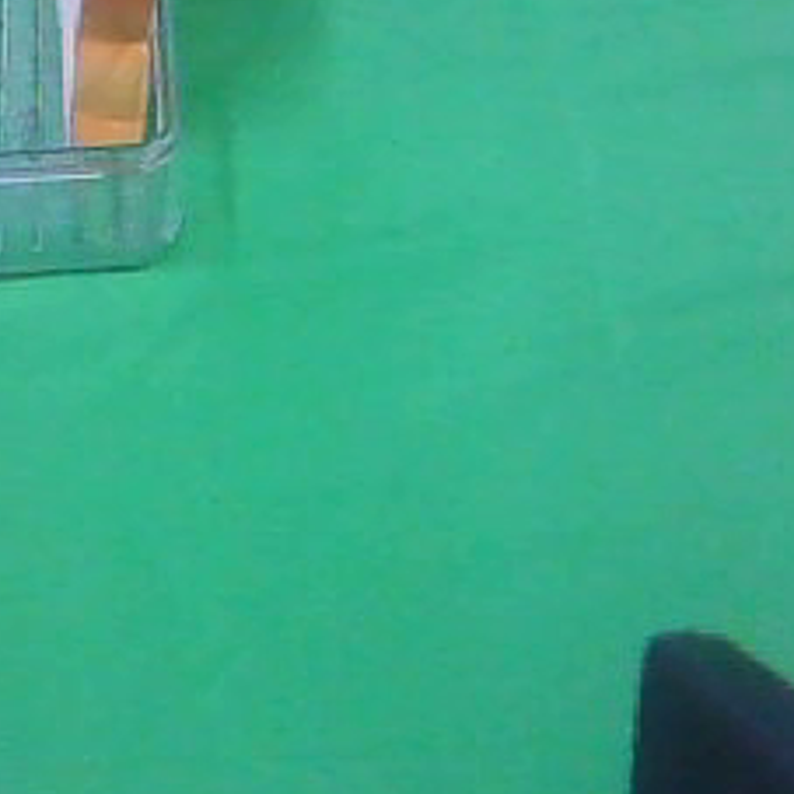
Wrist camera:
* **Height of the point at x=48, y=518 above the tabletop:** 0.0 inches
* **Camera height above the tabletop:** 13.8 inches
